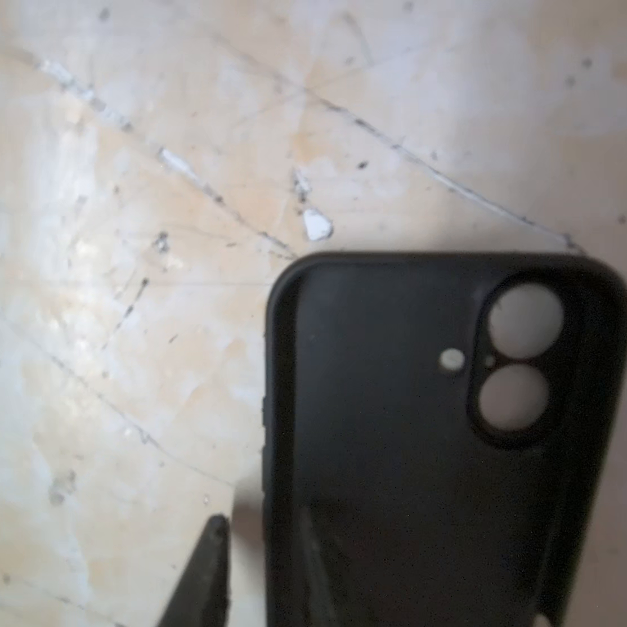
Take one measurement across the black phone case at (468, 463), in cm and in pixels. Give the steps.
Physical size ≈ 8.2 cm
Endpoints: (264, 462), (601, 465)
Size in pixels = √((601 − 264)² + (465 − 462)²) = 337 px
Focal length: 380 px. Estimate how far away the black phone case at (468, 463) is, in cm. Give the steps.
Distance from the camera = focal length × physical size ÷ size in pixels = 380 × 8.2 ÷ 337 = 9.2 cm
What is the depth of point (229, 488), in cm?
10.1
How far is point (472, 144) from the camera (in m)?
0.080
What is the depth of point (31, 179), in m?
0.086
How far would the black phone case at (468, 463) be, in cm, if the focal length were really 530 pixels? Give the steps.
Distance from the camera = focal length × physical size ÷ size in pixels = 530 × 8.2 ÷ 337 = 12.9 cm
